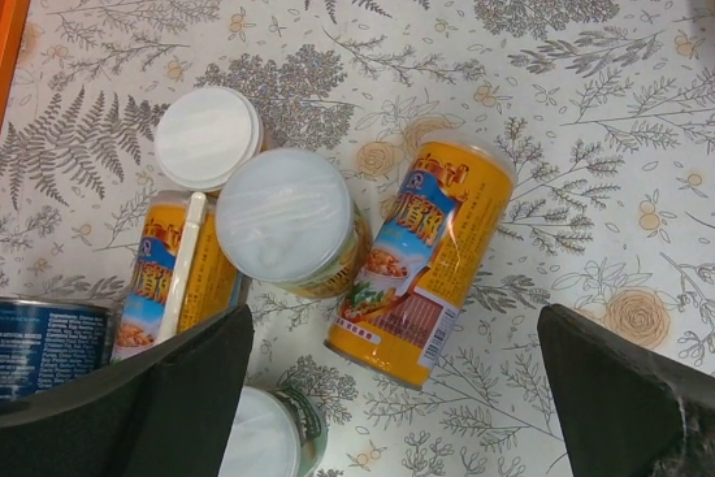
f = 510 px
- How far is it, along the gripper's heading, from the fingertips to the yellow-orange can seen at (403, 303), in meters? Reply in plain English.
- For the fingertips to be even with the yellow-orange can seen at (403, 303), the arm must advance 0.074 meters.
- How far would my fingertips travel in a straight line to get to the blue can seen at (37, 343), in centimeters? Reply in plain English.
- The gap from the gripper tips to the blue can seen at (37, 343) is around 24.6 centimeters.
